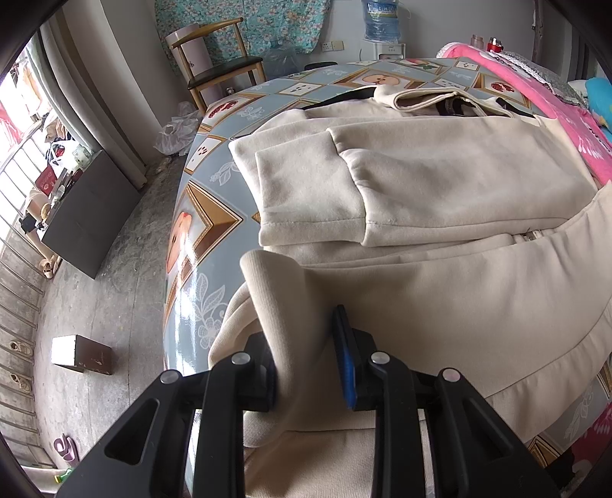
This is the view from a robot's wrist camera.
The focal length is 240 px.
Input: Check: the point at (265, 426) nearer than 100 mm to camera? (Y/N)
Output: Y
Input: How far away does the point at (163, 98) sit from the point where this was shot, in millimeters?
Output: 1039 mm
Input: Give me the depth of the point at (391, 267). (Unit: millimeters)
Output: 124 mm
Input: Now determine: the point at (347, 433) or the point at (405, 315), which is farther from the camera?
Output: the point at (405, 315)
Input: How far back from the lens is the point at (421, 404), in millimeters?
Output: 62 mm
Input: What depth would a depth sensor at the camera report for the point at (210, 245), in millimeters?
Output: 180 mm
